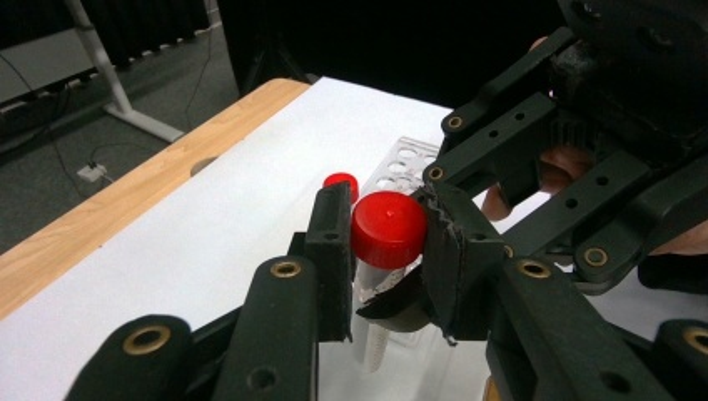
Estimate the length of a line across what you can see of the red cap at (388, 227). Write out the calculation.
True span ≈ 2.0 cm
Endpoints: (388, 191), (388, 268)
Apparent span = 268 - 191 = 77 px
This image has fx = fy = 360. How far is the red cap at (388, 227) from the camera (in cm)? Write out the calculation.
Depth = focal length × true span / apparent span = 360 × 2.0 / 77 = 9.4 cm
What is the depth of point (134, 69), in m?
2.009
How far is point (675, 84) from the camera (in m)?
0.096
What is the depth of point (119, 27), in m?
1.924
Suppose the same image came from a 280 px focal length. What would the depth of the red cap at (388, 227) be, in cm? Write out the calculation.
Depth = focal length × true span / apparent span = 280 × 2.0 / 77 = 7.3 cm
